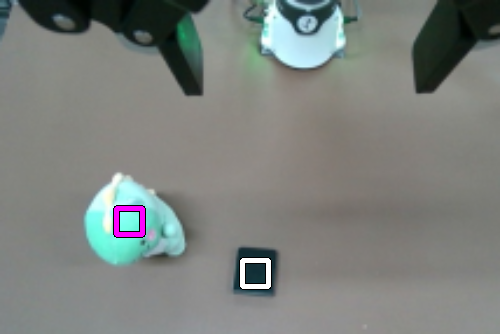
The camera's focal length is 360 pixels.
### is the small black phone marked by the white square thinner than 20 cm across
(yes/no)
Yes.

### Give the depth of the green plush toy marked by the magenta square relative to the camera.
Estimated at 49.6 cm.

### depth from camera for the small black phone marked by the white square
I'd say 63.6 cm.

